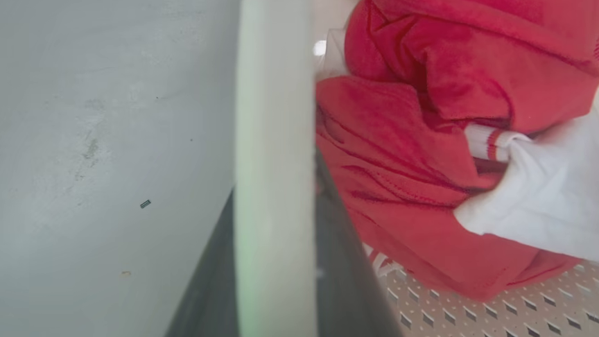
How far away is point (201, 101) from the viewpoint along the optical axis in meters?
0.30

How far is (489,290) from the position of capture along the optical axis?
0.22 meters

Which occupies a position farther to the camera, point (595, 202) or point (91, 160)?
point (91, 160)

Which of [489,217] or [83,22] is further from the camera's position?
[83,22]

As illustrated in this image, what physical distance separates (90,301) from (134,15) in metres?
0.26

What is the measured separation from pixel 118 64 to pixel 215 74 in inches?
3.28

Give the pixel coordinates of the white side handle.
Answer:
[274,98]

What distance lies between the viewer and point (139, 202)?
0.31m

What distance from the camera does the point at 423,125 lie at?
7.33 inches

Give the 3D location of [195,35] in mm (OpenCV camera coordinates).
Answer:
(-92, -116, 285)

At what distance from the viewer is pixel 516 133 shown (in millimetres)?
182

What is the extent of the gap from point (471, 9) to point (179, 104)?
0.784 ft

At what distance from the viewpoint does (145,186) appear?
0.31 m

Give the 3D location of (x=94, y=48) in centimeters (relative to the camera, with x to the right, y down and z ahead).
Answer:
(-17.6, -10.2, 27.5)

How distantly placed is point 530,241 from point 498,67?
105mm

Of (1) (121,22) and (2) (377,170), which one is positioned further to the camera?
(1) (121,22)

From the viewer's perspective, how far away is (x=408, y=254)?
0.714ft

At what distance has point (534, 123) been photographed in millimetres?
181
